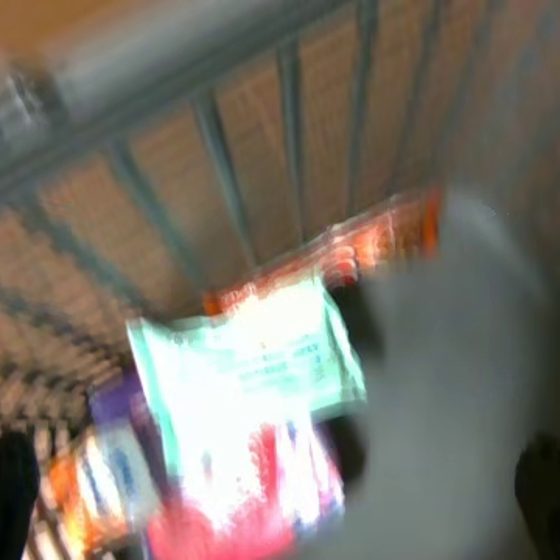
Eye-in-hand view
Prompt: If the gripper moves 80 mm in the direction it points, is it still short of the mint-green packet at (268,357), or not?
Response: Yes

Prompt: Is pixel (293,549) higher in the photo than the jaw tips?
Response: No.

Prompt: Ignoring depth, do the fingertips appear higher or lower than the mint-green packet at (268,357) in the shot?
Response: In the shot, the fingertips appear lower than the mint-green packet at (268,357).

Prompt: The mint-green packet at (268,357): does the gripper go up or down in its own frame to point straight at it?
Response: Go down.

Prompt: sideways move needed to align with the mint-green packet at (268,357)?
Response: Estimate: 4 mm left.

